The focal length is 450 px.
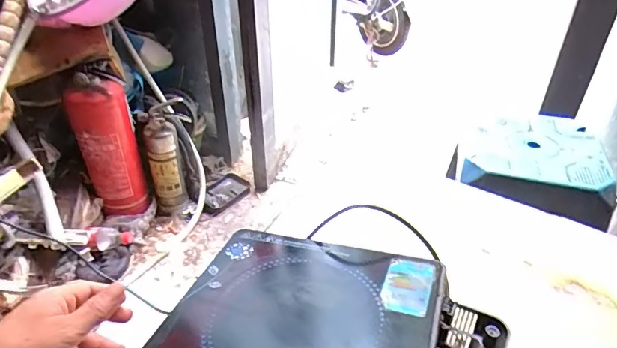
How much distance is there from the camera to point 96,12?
3.348 ft

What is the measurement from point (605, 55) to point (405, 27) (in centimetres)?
139.9

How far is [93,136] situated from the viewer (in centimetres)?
113.7

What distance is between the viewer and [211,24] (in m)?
1.40

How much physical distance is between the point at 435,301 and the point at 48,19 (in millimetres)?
1041

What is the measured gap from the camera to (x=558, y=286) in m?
0.59

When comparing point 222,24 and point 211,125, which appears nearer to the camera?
point 222,24

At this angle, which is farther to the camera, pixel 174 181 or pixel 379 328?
pixel 174 181

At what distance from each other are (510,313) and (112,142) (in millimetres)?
1000

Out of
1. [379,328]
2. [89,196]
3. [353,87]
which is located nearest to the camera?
[379,328]

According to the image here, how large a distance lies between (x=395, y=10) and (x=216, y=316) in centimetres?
218.4

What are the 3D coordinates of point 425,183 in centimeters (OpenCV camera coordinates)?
(54.8, 4.4, 210.3)

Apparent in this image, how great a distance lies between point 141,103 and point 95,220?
349mm

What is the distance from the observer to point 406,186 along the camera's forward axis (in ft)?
6.55

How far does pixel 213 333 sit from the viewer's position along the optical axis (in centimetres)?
46.1

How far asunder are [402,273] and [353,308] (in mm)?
76

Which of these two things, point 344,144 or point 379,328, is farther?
point 344,144

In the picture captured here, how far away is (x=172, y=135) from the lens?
127.4 centimetres

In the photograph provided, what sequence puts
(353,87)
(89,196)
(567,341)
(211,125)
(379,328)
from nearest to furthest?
(379,328) → (567,341) → (89,196) → (211,125) → (353,87)

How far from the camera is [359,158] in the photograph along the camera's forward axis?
6.279 ft

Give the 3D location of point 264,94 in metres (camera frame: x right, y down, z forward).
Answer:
(-0.131, -0.237, 1.351)

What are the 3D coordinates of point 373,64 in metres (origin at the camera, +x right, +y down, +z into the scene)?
(0.365, -0.613, 2.533)

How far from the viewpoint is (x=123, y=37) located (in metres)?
1.19
